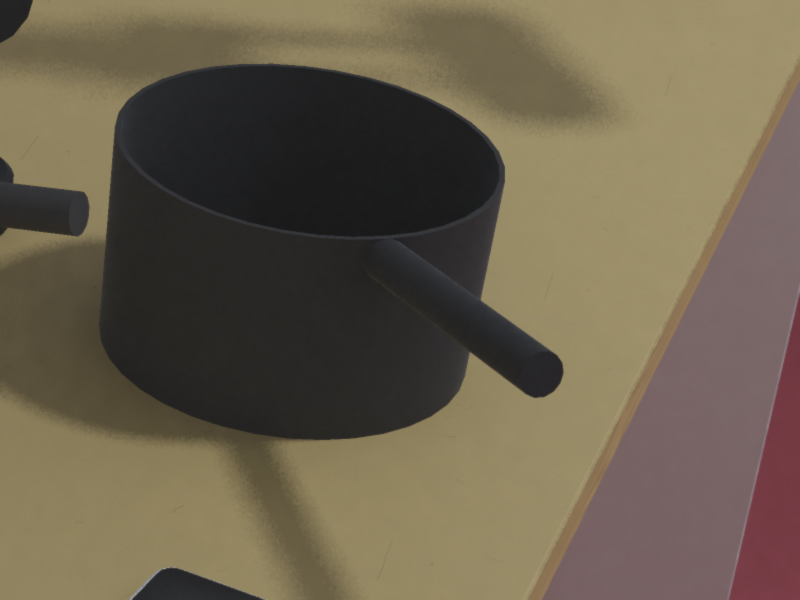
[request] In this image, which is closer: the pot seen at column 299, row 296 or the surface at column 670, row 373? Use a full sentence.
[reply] Looking at the pot seen at column 299, row 296 and the surface at column 670, row 373, what sits nearer the lens is the pot seen at column 299, row 296.
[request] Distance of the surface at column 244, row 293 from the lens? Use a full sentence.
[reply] From the viewpoint of this photo, the surface at column 244, row 293 is 1.49 meters away.
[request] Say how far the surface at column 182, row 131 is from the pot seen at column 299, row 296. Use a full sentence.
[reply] The straight-line distance between the surface at column 182, row 131 and the pot seen at column 299, row 296 is 0.18 meters.
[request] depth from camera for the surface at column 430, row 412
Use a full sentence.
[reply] The surface at column 430, row 412 lies at roughly 1.57 meters from the camera.
